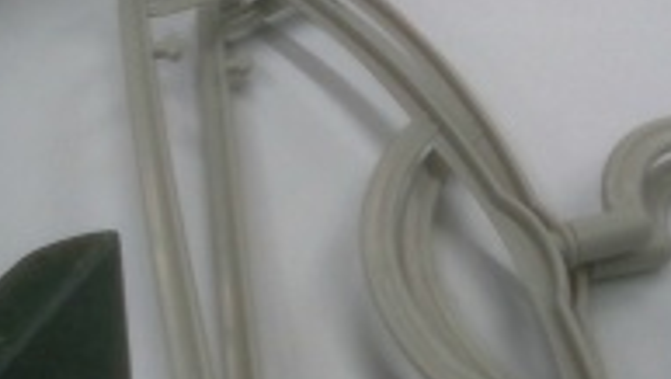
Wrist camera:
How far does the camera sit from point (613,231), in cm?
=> Close to 21.0 cm.
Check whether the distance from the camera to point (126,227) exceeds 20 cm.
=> yes
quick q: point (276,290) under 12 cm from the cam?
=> no
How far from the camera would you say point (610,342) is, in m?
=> Its depth is about 0.211 m.
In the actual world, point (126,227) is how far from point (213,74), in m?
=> Approximately 0.072 m.
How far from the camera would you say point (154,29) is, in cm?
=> Estimated at 31.9 cm.
